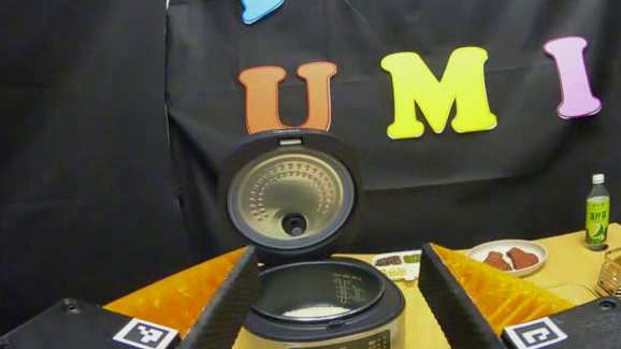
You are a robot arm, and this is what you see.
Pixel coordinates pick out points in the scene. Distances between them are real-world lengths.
* **range the spot at (240,131) to the spot at (376,75):** 0.440 metres
* **range to the spot at (376,75):** 0.913 metres
* **deeper object, the spot at (191,238) vs the spot at (121,240):** the spot at (191,238)
* **the spot at (251,179) vs the spot at (614,92) closest:** the spot at (251,179)
* **the spot at (380,105) distance from lens:** 0.921 metres
* **the spot at (240,131) camera range:** 0.994 metres
* **est. distance the spot at (191,238) to the spot at (251,179):** 0.733 metres
